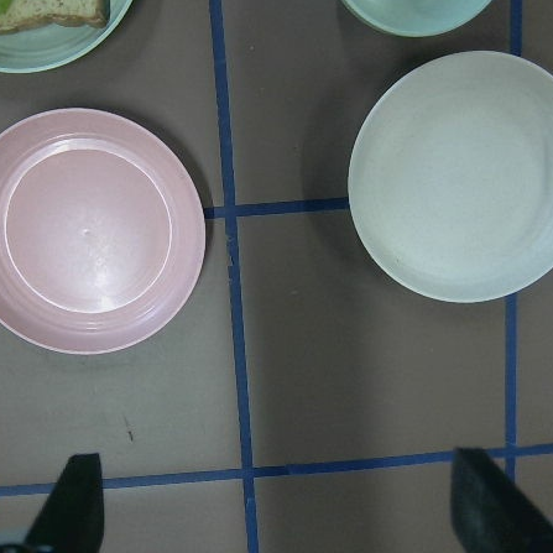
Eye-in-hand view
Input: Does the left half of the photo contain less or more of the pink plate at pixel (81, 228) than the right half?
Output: more
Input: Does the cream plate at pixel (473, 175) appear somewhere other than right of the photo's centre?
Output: no
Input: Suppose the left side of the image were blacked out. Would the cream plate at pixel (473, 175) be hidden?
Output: no
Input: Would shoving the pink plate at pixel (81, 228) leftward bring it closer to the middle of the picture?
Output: no
